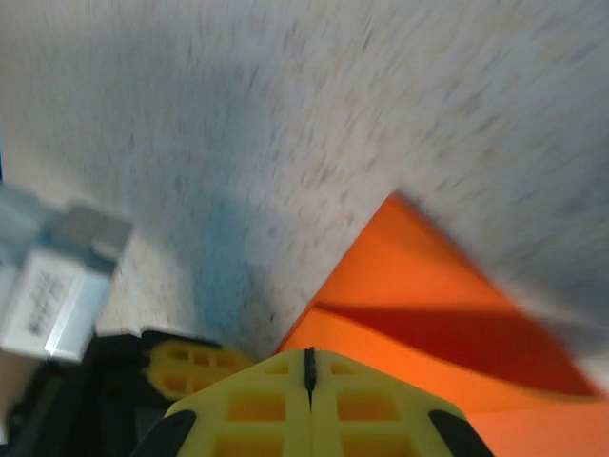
| pixel 243,134 z distance from camera | 17.9 cm |
| pixel 173,300 or pixel 95,149 in front | pixel 173,300 |
| pixel 247,212 behind pixel 8,289 (depth) | 7.3 cm |
| pixel 179,145 distance from lens | 21.6 cm |
| pixel 316,222 depth value | 15.6 cm |
